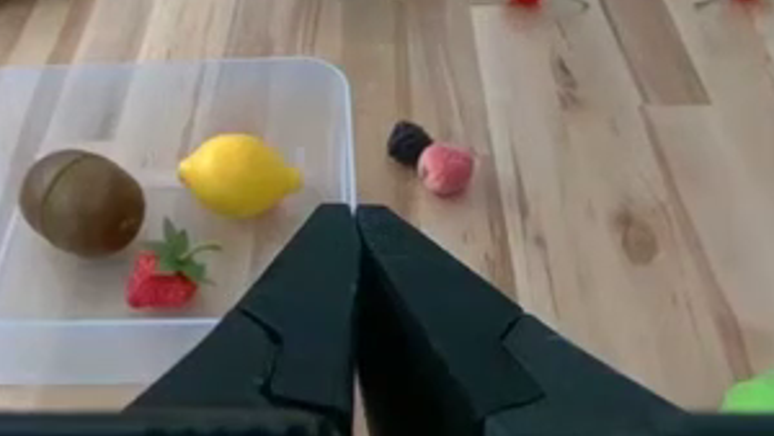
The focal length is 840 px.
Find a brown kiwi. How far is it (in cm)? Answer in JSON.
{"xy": [83, 199], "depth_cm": 40.5}
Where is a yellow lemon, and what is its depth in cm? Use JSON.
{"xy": [241, 171], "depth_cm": 42.7}
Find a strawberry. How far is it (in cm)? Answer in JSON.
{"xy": [161, 274], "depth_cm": 41.5}
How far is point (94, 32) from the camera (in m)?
0.568
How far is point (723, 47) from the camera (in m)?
0.530
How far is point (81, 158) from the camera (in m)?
0.418
